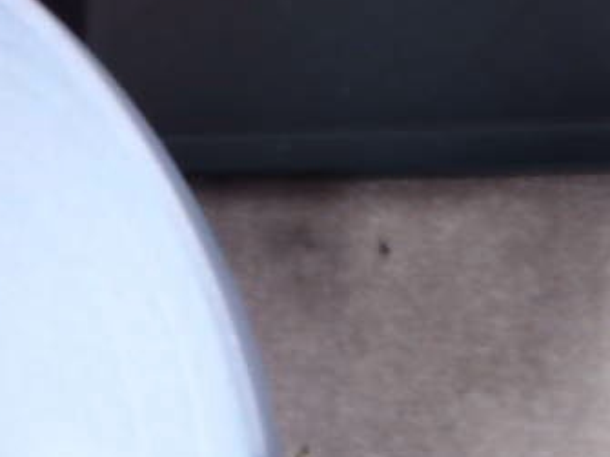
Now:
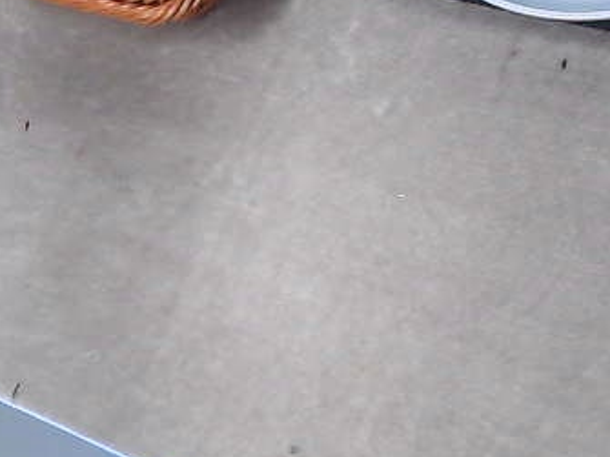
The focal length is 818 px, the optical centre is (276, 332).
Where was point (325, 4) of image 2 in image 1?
hidden
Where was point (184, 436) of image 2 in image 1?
out of view
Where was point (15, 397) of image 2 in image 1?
out of view
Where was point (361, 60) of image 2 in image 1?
hidden
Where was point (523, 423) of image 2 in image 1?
out of view
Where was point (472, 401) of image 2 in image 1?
out of view
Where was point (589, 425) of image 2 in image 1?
out of view
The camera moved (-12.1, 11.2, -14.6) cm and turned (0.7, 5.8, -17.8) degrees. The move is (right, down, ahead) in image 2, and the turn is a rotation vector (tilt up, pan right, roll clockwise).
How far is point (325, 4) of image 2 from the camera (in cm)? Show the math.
Same point in image 1: hidden, so can't triangulate
Depth ≈ 43.3 cm
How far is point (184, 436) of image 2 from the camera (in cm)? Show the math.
Same point in image 1: out of view, so can't triangulate
Depth ≈ 41.9 cm
